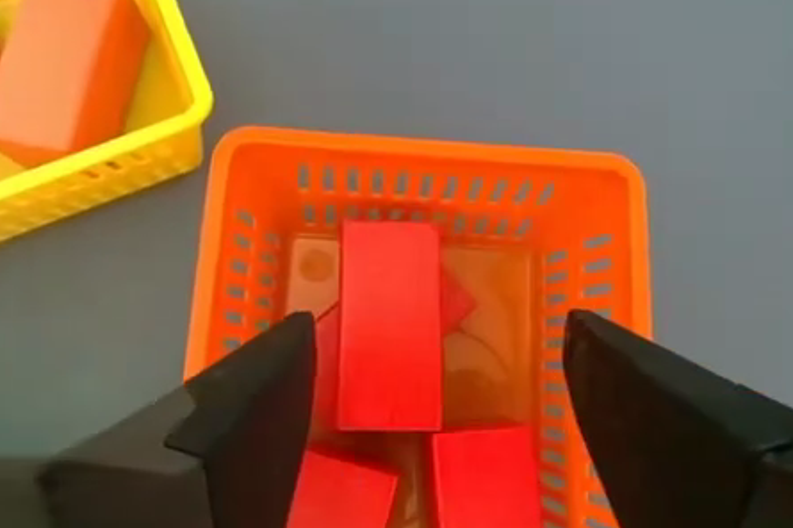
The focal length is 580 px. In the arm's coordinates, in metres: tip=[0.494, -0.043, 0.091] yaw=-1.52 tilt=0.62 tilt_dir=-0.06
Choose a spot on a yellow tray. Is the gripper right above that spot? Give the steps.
Yellow tray: at (171, 125)
Going straight down, the gripper lands at: (407, 367)
Error right in the picture: about -0.067 m
Error up in the picture: about 0.063 m
Picture right, in the arm's axes = (cos(yaw), sin(yaw)) = (cos(-1.52), sin(-1.52)) = (0.051, -0.999)
Picture up, in the arm's axes = (-sin(yaw), cos(yaw)) = (0.999, 0.051)
Move = error right * picture right + error up * picture up = -0.067 * (0.051, -0.999) + 0.063 * (0.999, 0.051) = (0.060, 0.070) m
New position = tip + move = (0.494, -0.043) + (0.060, 0.070) = (0.554, 0.027) m
Distance to move = sqrt(0.060^2 + 0.070^2) = 0.092 m
Lined up (within 0.02 m)? 0.092 >= 0.02, so no
